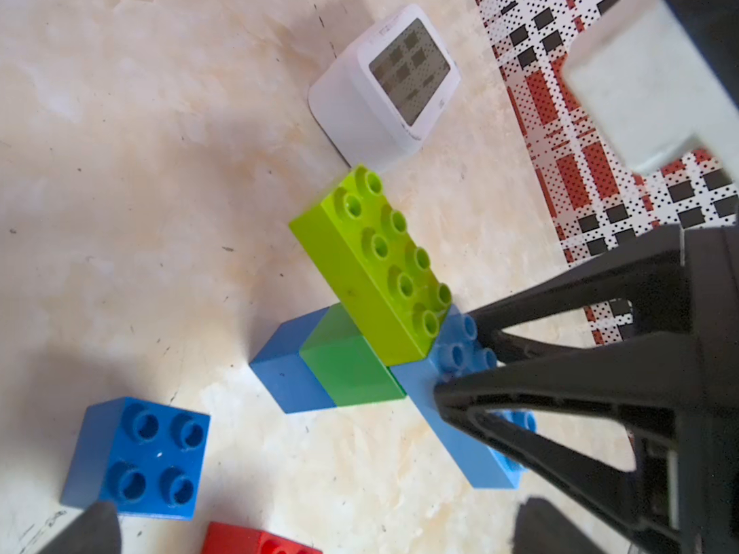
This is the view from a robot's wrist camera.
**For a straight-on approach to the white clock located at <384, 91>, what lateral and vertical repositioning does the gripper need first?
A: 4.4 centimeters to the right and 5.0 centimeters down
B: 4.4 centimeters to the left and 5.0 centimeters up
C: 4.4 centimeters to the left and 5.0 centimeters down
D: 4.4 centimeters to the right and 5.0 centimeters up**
D

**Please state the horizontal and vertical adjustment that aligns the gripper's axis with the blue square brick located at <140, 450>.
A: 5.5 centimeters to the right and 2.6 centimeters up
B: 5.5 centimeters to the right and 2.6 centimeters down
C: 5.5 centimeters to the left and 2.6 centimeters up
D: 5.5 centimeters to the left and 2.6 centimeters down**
D

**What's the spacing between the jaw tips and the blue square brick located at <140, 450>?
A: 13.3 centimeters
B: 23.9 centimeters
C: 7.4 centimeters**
C

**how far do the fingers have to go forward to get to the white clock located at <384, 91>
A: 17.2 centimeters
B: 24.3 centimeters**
B

